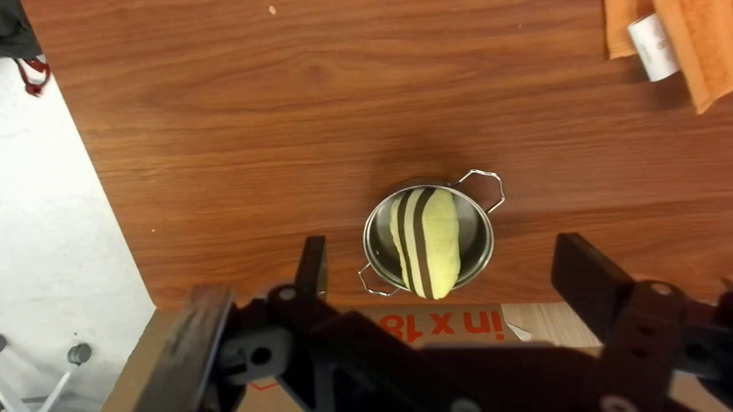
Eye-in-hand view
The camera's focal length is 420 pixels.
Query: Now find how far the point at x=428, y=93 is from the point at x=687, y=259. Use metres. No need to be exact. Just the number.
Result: 0.25
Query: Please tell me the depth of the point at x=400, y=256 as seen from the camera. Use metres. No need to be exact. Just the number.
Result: 0.32
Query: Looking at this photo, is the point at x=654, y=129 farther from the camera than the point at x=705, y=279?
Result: no
